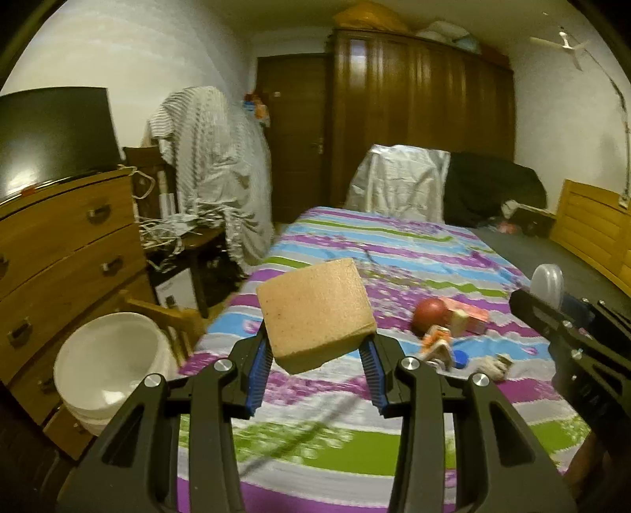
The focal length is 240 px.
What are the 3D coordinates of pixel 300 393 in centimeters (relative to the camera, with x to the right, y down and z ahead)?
(-2.5, 17.6, 29.0)

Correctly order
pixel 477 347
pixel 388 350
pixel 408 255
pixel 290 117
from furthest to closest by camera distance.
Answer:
pixel 290 117 → pixel 408 255 → pixel 477 347 → pixel 388 350

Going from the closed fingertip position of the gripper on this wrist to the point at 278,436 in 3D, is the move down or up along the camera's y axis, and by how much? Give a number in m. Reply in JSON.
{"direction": "down", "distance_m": 0.157}

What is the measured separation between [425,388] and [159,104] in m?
1.76

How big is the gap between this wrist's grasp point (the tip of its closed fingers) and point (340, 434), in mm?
197

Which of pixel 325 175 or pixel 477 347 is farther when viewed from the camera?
pixel 325 175

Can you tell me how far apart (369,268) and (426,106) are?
1948mm

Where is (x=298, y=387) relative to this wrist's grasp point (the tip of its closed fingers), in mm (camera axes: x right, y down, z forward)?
(-27, 138, 170)

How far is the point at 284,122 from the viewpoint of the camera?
7.728 ft

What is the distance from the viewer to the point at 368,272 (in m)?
0.65

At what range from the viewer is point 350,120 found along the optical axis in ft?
6.08

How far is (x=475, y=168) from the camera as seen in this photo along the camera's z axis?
157.8 cm

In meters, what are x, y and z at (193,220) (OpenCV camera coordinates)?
(-0.699, -0.231, 1.218)

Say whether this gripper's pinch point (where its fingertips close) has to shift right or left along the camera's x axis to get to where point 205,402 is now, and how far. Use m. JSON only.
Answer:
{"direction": "left", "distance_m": 0.033}

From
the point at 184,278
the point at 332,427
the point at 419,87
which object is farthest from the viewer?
the point at 419,87

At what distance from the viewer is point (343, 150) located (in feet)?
6.45

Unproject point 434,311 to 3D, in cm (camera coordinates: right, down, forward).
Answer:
(21.8, 9.2, 41.4)

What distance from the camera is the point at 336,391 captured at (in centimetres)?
27.3

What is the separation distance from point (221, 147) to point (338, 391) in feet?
4.72

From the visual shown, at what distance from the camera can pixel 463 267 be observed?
2.432 feet

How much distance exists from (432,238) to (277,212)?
2.06 m

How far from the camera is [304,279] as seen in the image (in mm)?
106

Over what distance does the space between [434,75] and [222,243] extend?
2313 millimetres

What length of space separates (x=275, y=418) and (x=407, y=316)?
1.151 ft

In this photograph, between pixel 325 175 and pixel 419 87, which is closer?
pixel 419 87

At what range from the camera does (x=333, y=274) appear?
0.352ft
